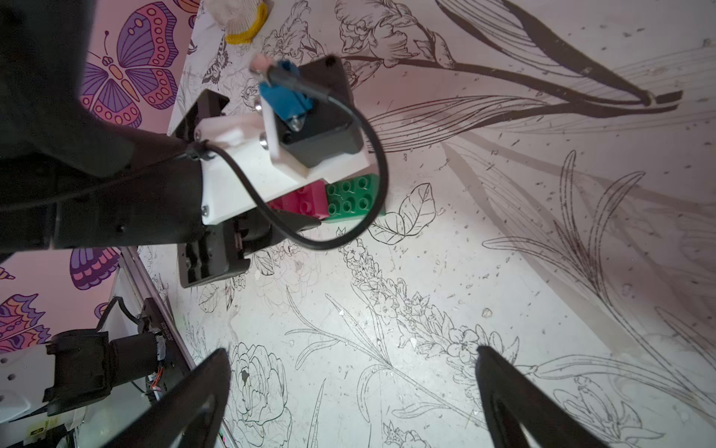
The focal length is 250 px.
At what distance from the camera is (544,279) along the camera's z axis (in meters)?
0.152

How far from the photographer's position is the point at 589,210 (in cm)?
14.3

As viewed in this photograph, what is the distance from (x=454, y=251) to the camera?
183 mm

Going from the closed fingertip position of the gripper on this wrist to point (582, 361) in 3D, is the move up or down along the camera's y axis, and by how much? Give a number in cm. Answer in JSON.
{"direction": "down", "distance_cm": 2.4}

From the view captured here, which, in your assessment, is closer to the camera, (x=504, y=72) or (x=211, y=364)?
(x=211, y=364)

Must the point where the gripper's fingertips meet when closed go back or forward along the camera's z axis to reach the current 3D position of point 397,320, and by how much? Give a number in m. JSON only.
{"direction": "forward", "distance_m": 0.107}

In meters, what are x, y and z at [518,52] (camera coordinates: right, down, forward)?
(0.112, -0.105, 0.170)

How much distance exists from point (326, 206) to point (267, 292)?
0.139 meters

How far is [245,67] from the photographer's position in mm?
362

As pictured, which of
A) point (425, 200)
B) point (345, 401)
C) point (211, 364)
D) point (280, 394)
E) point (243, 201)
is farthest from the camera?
point (280, 394)

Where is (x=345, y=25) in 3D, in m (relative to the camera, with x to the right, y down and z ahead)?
(-0.006, -0.186, 0.259)

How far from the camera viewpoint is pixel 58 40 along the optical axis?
0.065 m

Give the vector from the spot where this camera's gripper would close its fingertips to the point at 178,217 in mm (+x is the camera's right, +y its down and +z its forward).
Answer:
(-89, -52, 33)

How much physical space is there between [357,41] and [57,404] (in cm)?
51.4

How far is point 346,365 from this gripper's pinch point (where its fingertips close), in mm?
149

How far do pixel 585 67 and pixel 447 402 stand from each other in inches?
8.58

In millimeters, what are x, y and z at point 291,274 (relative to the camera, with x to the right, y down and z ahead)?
(-66, 57, 274)

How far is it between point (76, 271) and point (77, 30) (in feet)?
2.458

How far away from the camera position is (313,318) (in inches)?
9.90

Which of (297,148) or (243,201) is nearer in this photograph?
(297,148)

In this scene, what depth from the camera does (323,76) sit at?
0.319ft

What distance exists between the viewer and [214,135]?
0.124m

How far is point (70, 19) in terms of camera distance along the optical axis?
6.5cm

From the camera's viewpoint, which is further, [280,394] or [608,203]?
[280,394]

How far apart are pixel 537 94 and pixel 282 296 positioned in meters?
0.276

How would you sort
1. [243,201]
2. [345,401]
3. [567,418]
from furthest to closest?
[345,401], [243,201], [567,418]

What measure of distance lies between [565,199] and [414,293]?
4.40 inches
